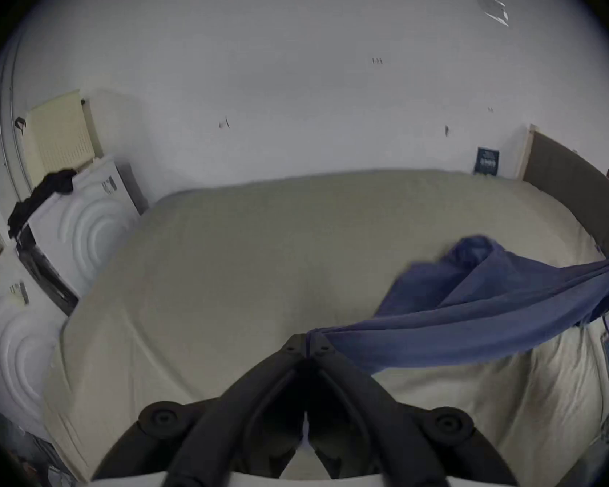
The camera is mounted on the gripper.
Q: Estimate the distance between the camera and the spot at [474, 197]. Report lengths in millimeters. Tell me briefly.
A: Approximately 557 mm.
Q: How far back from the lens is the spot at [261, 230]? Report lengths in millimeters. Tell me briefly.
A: Approximately 525 mm.
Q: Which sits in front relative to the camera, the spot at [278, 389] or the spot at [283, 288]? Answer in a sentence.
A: Pretty sure it's the spot at [278, 389].
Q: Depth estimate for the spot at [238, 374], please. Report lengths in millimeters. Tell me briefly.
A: Roughly 250 mm from the viewpoint.
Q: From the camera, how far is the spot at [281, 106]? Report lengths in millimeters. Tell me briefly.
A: Roughly 705 mm.
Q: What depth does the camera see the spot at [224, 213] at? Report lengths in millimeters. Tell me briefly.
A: 634 mm or so.
